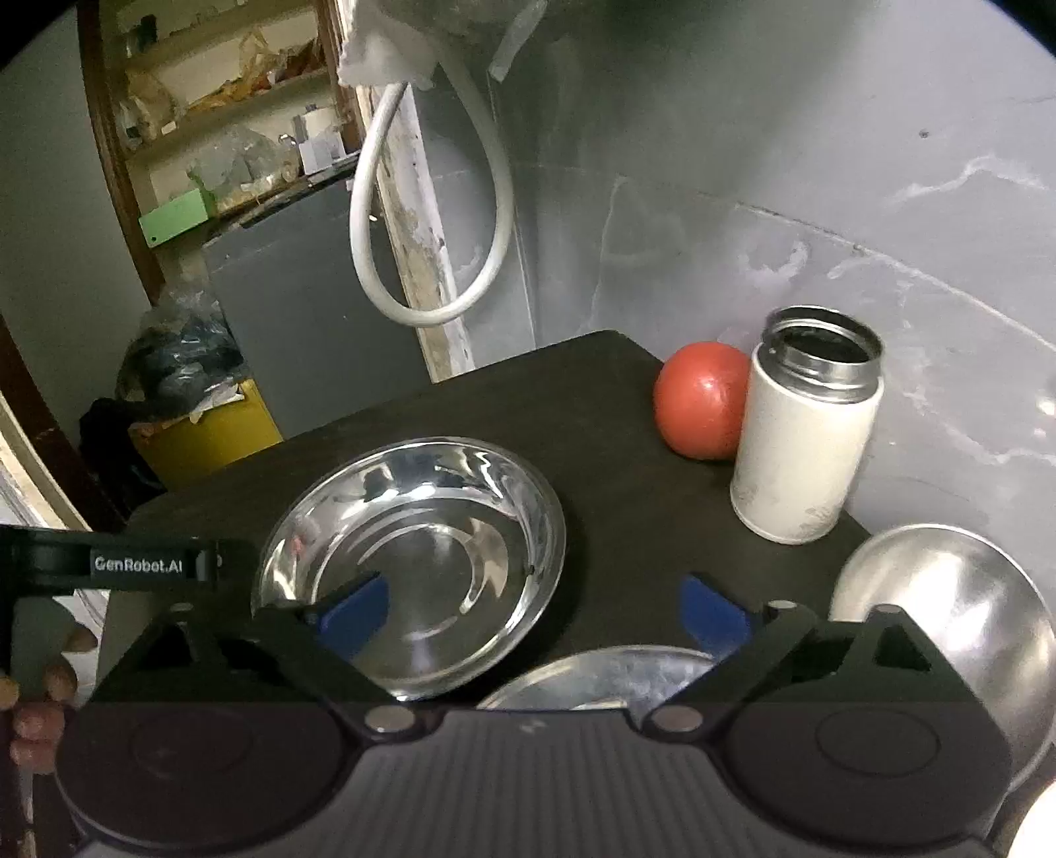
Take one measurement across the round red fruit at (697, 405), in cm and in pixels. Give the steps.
True span ≈ 6.7 cm
Endpoints: (690, 458), (707, 341)
Apparent span = sqrt((707 - 690)^2 + (458 - 341)^2) = 118 px
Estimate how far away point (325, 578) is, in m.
0.253
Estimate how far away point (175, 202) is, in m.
1.102
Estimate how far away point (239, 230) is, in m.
0.713
